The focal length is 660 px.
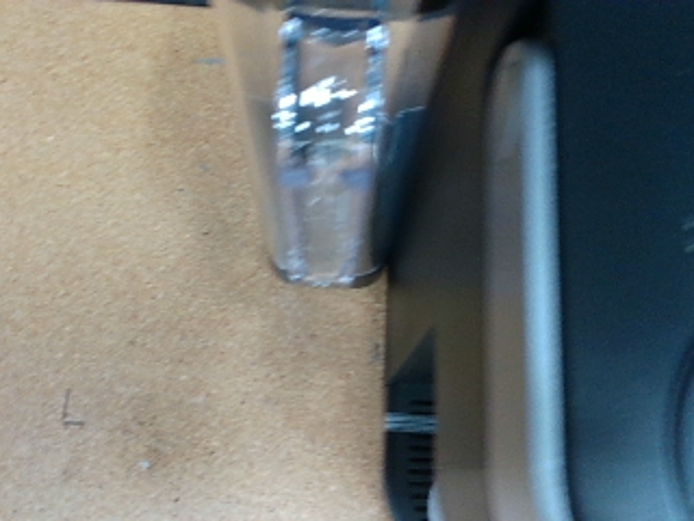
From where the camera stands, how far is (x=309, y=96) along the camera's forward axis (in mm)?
185

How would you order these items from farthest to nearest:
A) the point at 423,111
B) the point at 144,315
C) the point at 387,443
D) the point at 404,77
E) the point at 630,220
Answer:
the point at 144,315 > the point at 387,443 > the point at 423,111 > the point at 404,77 > the point at 630,220

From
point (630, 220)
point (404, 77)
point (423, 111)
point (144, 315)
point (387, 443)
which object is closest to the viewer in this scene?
point (630, 220)

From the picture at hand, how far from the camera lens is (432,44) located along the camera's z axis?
20.4cm

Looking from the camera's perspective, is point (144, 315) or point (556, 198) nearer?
point (556, 198)

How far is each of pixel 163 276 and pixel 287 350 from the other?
96 millimetres

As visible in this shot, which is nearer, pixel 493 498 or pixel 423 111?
pixel 493 498

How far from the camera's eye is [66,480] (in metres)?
0.397

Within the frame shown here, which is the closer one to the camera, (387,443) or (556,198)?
(556,198)

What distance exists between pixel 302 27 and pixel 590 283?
0.341ft

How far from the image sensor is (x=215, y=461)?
15.97 inches

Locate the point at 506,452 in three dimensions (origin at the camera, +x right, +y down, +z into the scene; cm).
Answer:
(3.1, 4.0, 14.0)

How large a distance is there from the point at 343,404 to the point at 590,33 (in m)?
0.313

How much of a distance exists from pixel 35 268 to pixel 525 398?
391 mm

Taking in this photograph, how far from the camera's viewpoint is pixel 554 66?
0.481 ft

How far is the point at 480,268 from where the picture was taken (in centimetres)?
17.5

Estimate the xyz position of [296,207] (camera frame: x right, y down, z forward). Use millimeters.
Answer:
(-20, -17, 211)

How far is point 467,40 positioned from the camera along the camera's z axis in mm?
196

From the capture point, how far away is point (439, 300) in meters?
0.237

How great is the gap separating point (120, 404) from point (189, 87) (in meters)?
0.227

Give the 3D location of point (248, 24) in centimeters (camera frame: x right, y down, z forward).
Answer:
(-3.2, -6.8, 19.4)

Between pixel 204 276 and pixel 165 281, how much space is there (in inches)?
0.99

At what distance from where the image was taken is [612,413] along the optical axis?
0.123 metres
